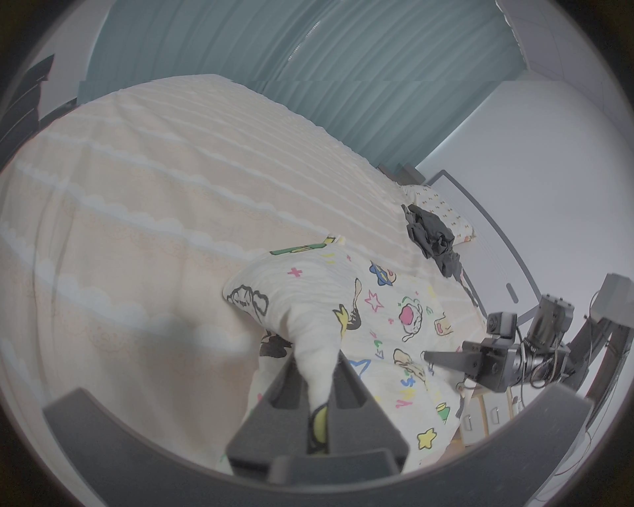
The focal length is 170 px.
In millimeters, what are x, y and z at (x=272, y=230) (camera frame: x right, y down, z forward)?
(-49, -26, 189)

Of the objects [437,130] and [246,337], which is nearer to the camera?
[246,337]

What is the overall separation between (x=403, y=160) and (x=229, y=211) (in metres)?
2.026

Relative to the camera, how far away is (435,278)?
47.2cm

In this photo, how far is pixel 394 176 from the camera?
1693mm

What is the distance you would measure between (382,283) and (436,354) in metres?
0.103

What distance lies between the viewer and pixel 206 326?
9.8 cm

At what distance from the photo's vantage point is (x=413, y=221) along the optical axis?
0.680 meters

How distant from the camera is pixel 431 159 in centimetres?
150.4

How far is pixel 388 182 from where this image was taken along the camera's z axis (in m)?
1.143

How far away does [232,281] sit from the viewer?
10.9 cm

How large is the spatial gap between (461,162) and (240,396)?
6.812 ft

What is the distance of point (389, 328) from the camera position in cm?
15.1

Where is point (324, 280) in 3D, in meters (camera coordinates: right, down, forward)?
(0.005, 0.015, 0.097)

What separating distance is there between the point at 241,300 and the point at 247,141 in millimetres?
331

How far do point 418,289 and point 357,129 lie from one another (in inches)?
60.97

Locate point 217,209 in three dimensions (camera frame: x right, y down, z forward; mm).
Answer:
(-102, -47, 160)

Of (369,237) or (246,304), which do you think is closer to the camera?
(246,304)

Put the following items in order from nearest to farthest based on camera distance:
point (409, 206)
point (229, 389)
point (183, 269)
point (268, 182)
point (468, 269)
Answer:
point (229, 389) < point (183, 269) < point (268, 182) < point (409, 206) < point (468, 269)

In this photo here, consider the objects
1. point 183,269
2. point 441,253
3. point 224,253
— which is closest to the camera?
point 183,269

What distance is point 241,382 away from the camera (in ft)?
0.294

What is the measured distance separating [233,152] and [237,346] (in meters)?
0.277

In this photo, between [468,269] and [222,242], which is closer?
[222,242]
